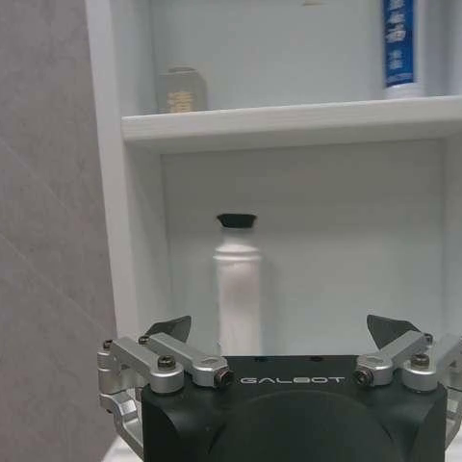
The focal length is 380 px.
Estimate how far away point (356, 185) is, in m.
0.37
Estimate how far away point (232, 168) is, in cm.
36.7
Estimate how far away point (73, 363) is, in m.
0.40
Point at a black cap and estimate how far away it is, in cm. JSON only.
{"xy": [237, 220], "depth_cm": 30.5}
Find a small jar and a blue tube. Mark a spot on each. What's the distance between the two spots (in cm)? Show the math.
Small jar: at (183, 89), depth ≈ 31.0 cm
Blue tube: at (400, 49), depth ≈ 32.3 cm
Difference across the image ≈ 18.8 cm
Depth difference = 32.3 - 31.0 = 1.3 cm
Straight-line distance = √(difference across the image² + depth difference²) = √(18.8² + 1.3²) = 18.8 cm
